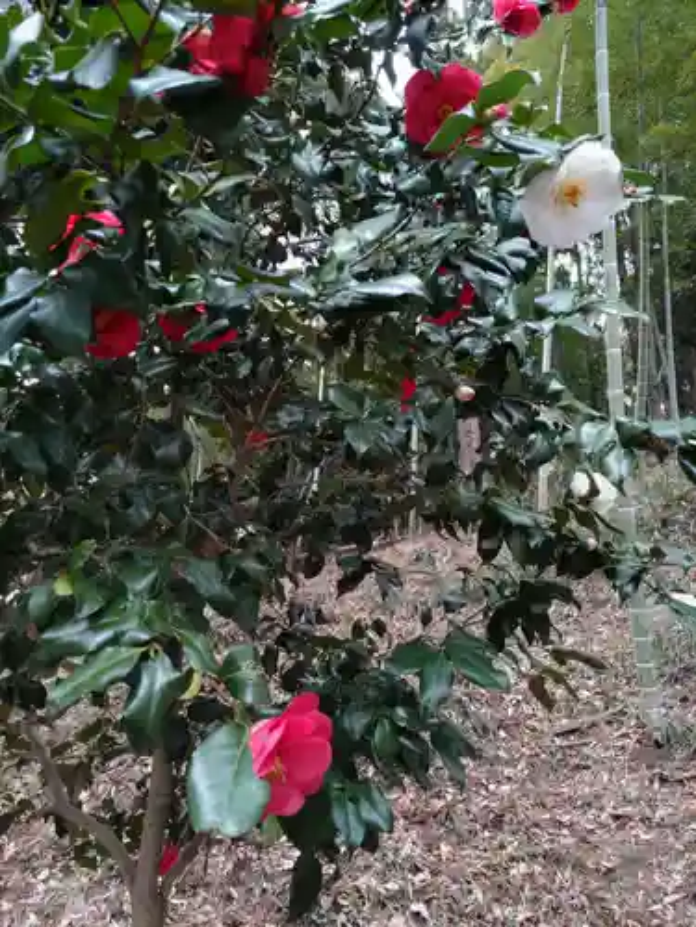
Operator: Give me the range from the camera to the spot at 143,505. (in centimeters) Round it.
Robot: 115 centimeters
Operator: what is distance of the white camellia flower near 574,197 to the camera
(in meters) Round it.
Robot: 1.06 meters
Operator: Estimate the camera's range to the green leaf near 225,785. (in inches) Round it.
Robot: 33 inches
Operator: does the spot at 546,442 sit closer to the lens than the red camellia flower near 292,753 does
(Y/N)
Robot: N
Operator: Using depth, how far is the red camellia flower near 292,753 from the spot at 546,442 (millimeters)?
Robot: 459 millimeters
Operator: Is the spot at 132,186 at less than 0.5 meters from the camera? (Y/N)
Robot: N
